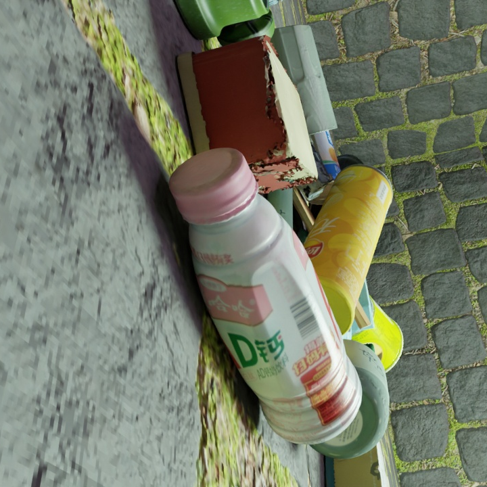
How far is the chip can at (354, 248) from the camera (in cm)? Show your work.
Edges: (382, 172), (335, 320)
Actual size parallel to the image plane ≈ 15.4 cm
Size in pixels = √((382 − 335)² + (320 − 172)²) = 155 px
Focal length ≈ 620 px
Distance = focal length × actual size / size in pixels = 620 × 15.4 / 155 = 61.6 cm
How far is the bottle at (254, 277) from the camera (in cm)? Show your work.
Edges: (205, 150), (325, 442)
Actual size parallel to the image plane ≈ 18.3 cm
Size in pixels = √((325 − 205)² + (442 − 150)²) = 316 px
Distance = focal length × actual size / size in pixels = 620 × 18.3 / 316 = 35.9 cm
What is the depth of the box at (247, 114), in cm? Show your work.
Edges: (229, 44), (263, 193)
Actual size parallel to the image plane ≈ 11.4 cm
Size in pixels = √((263 − 229)² + (193 − 44)²) = 153 px
Distance = focal length × actual size / size in pixels = 620 × 11.4 / 153 = 46.2 cm
